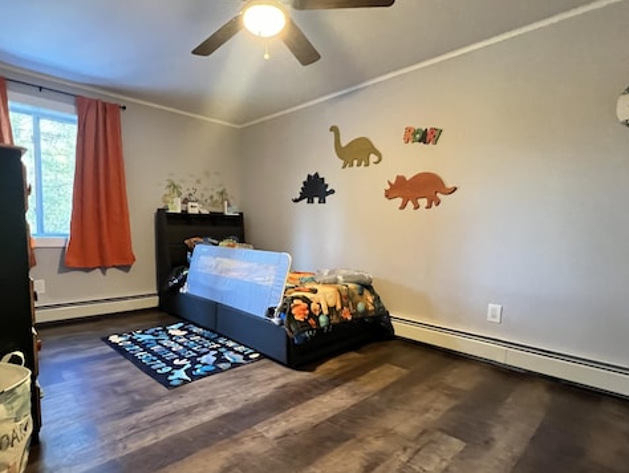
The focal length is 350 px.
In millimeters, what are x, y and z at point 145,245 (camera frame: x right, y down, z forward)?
(-1898, 103, 3731)

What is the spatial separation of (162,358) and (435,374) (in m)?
1.86

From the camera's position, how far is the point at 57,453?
1.28 m

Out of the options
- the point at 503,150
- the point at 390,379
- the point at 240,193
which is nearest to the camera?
the point at 390,379

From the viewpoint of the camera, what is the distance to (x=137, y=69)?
297 centimetres

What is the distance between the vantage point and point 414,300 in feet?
10.0

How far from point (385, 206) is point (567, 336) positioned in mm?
1585

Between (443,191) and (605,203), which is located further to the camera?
(443,191)

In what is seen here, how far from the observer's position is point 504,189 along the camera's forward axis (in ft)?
8.73

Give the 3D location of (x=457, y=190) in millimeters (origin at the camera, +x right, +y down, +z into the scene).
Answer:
(1059, -331, 2871)

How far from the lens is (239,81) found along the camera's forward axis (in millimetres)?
3304

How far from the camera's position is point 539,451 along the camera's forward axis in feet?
5.26

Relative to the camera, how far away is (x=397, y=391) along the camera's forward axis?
6.86ft

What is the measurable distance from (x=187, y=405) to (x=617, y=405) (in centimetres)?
237

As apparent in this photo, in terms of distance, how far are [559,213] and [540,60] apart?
985mm

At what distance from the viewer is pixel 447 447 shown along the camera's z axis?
5.15 ft

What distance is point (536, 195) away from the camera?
253cm

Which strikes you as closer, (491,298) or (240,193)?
(491,298)

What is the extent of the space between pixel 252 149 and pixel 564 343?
3.65m

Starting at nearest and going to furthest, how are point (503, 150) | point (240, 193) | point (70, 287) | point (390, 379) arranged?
point (390, 379) → point (503, 150) → point (70, 287) → point (240, 193)

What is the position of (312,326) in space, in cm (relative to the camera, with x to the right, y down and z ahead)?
(-3, 62, 240)

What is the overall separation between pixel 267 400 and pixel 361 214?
2024 mm

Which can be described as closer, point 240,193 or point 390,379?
point 390,379
